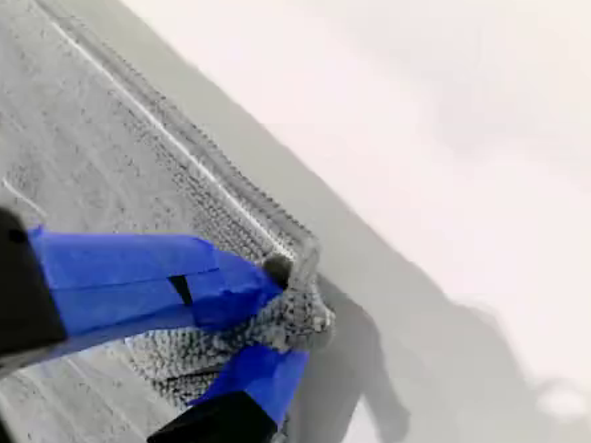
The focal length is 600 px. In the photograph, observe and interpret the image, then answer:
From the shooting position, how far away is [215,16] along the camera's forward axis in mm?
188

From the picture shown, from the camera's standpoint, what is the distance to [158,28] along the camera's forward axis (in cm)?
20.1

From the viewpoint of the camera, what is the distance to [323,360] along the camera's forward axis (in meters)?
0.18

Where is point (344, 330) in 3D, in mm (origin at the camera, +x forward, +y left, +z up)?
(172, -14, -32)

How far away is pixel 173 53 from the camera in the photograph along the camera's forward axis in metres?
0.20

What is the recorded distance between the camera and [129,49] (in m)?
0.21

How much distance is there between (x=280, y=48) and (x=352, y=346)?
0.09 metres

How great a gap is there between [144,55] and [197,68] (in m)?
0.02

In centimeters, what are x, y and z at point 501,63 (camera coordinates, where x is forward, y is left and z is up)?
(14.1, -4.9, 3.8)

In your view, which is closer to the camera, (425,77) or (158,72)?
(425,77)

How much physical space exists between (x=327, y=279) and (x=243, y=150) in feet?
0.15

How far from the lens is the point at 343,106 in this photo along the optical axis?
0.17m

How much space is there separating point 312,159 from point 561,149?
0.07 metres

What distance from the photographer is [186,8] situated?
0.638ft

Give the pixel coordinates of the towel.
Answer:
[1, 106]

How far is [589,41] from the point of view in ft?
0.42
